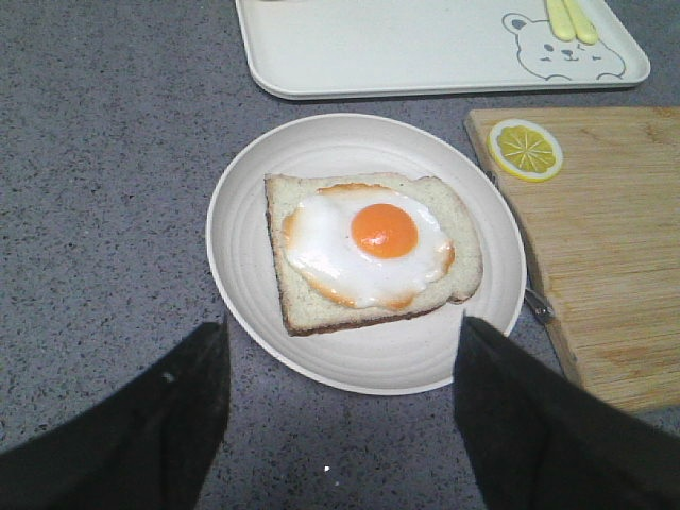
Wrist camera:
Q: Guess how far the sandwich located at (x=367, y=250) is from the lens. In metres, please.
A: Around 0.313 metres.
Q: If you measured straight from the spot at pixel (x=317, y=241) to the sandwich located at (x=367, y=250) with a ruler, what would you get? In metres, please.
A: Around 0.031 metres.
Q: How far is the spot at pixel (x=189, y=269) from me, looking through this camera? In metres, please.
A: Around 0.315 metres.
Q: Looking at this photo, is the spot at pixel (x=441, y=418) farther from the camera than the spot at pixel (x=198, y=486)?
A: Yes.
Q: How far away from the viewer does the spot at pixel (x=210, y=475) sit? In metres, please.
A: Around 0.258 metres.
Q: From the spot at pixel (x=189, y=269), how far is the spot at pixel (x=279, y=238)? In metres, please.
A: Around 0.058 metres.
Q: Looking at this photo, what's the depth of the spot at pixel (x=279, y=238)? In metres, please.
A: Around 0.313 metres.
